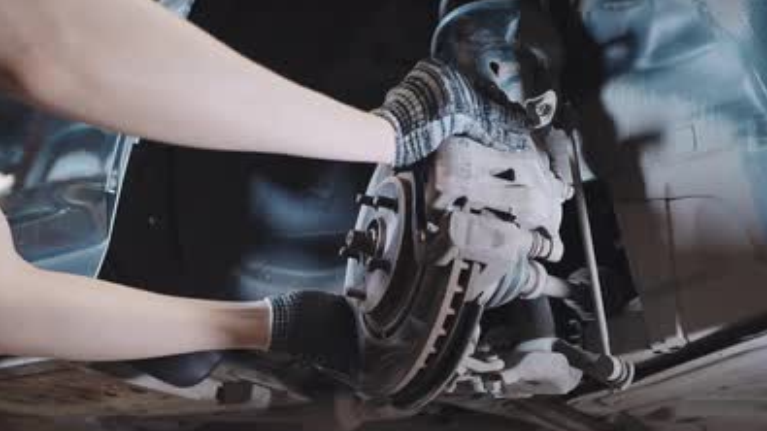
Query: Give the true size of the brake rotor along its longest axis.
Result: At its longest, the brake rotor measures roughly 0.276 metres.
Query: Does a 0.15 metres opening suffice to grasp the black work glove at (447, 113) across its width? (yes/no)
Result: Yes
Query: camera to the black work glove at (447, 113) distance pls
Result: The camera's distance to the black work glove at (447, 113) comes out to 1.004 metres.
